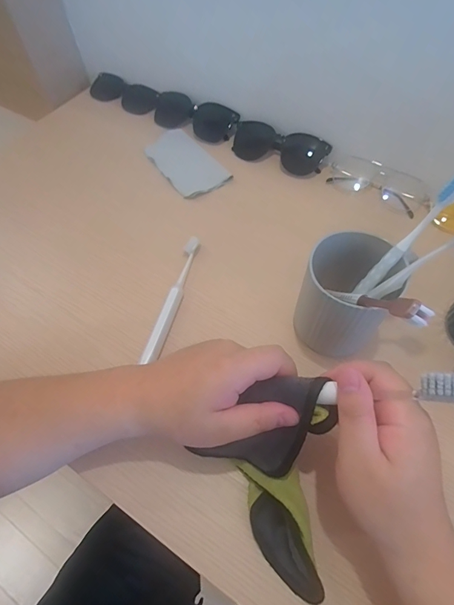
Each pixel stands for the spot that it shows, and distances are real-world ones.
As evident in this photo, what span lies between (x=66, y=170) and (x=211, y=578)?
1.726ft

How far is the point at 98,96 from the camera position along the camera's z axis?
593 mm

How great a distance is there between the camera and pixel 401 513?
203 mm

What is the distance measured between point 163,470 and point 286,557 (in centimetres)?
12.0

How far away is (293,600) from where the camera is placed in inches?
10.31

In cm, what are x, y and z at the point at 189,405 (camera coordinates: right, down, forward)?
(-2.6, 7.2, 24.5)

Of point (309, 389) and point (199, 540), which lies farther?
point (199, 540)

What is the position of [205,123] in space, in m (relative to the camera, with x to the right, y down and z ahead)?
(-0.033, -0.276, 0.541)

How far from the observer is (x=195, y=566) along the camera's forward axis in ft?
0.932

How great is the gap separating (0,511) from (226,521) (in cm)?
93.7

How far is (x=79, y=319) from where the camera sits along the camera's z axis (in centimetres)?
40.1

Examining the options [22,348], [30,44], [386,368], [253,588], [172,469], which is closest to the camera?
[386,368]

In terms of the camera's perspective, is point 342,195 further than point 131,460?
Yes

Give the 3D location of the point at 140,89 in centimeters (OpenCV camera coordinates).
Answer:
(-14.2, -34.9, 57.7)

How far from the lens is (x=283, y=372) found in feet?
0.857

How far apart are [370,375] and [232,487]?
157mm

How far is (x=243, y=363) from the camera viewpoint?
0.247 meters

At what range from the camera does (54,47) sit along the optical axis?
1.899 feet

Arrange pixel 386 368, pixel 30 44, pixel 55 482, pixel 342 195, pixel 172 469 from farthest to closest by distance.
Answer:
pixel 55 482
pixel 30 44
pixel 342 195
pixel 172 469
pixel 386 368

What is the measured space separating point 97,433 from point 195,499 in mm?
106

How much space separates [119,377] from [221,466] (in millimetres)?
121

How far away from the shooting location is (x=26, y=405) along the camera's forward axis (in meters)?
0.271

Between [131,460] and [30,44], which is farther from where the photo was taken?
[30,44]
